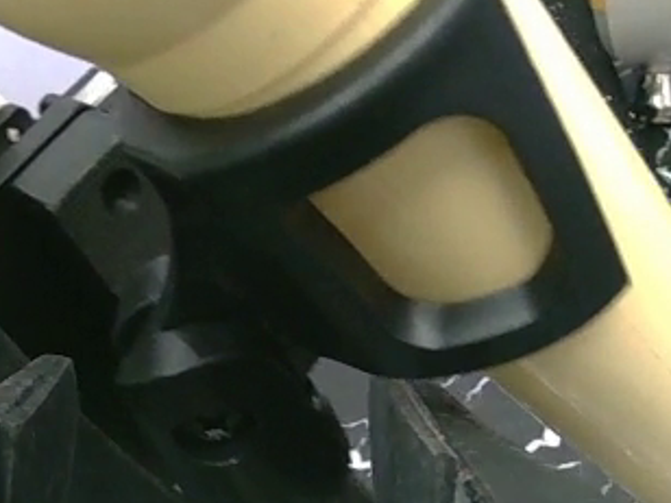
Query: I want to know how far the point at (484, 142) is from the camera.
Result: Around 0.090 m.
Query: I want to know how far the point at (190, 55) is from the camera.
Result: Around 0.077 m.
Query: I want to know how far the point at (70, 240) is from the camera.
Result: Around 0.150 m.
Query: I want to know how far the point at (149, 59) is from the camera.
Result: Around 0.078 m.
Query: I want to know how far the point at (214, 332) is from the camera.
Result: Around 0.117 m.
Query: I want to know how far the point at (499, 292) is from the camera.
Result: Around 0.102 m.
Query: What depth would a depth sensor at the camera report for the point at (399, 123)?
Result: Maybe 0.081 m.
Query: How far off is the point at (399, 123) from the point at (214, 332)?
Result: Best guess: 0.047 m.
